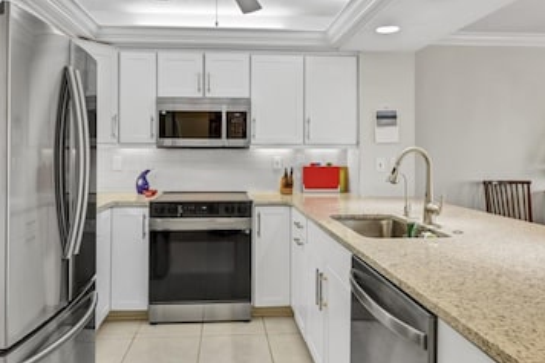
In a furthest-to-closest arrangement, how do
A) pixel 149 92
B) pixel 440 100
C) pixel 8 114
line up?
1. pixel 440 100
2. pixel 149 92
3. pixel 8 114

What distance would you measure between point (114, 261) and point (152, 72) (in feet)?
5.24

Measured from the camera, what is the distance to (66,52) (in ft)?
5.31

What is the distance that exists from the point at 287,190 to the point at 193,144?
0.93 meters

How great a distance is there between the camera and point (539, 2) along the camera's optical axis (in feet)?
11.2

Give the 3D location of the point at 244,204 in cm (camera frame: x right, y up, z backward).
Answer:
(-23, -17, -350)

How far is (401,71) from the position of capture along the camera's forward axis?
13.0 feet

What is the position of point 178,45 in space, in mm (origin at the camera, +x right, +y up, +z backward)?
(-824, 1192, -3697)

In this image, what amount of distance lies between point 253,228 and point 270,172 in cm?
80

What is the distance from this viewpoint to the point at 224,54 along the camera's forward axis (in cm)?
373

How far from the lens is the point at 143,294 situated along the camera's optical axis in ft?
11.4

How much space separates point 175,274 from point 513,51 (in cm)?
392

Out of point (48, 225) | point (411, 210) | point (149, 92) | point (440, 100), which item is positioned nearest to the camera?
point (48, 225)

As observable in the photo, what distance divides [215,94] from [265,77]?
0.47 metres

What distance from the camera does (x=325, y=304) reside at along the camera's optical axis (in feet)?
7.80

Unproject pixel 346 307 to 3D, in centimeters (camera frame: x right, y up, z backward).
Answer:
(32, -54, -197)

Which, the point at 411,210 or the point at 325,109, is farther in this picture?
the point at 325,109

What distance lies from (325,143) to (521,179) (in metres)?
2.14

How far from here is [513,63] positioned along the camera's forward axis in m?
4.43

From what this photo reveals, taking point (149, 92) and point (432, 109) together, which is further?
point (432, 109)

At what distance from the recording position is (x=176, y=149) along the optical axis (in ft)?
13.3

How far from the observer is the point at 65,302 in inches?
66.6
